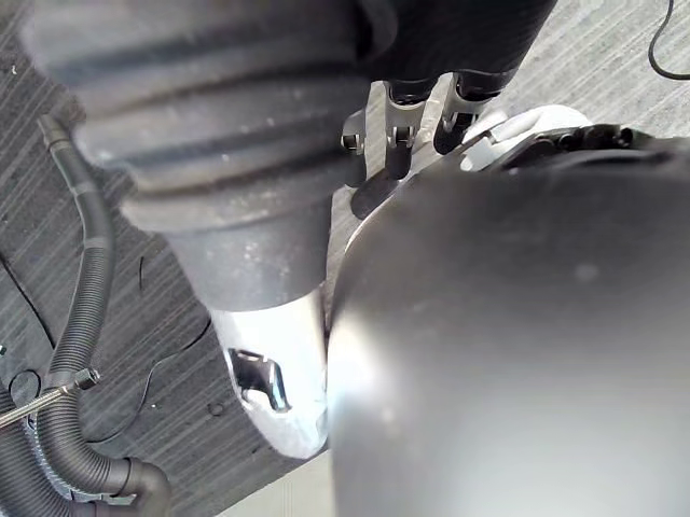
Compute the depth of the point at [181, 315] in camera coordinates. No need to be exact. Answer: about 72 cm
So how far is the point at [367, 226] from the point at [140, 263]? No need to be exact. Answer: about 76 cm
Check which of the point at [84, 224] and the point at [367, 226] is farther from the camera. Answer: the point at [84, 224]
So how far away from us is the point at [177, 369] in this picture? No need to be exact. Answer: about 76 cm
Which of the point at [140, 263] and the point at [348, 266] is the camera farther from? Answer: the point at [140, 263]
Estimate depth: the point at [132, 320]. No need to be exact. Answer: about 73 cm
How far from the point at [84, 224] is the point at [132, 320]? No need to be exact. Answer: about 23 cm
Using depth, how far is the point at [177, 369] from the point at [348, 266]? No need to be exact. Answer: about 82 cm
